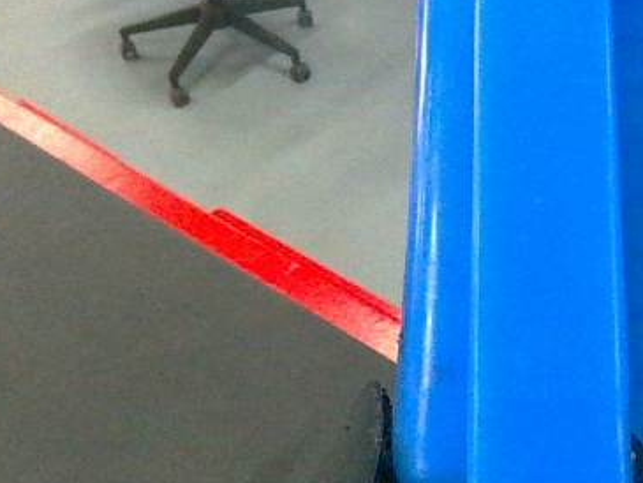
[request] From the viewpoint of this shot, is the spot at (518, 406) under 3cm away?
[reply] No
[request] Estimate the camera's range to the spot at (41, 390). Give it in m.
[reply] 0.475
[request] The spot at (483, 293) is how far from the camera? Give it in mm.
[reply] 70
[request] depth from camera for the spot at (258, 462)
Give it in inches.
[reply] 16.3
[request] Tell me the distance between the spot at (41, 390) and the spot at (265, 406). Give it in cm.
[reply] 14.6
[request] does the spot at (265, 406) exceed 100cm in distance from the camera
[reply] No
